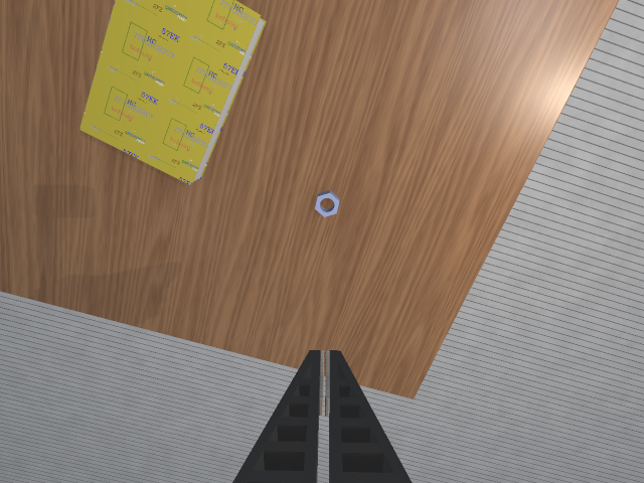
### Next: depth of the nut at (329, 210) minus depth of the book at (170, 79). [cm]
6.8 centimetres

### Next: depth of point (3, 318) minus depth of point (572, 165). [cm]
23.0 centimetres

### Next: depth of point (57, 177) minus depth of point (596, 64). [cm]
-48.8 centimetres

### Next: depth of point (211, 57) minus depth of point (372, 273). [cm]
-11.5 centimetres

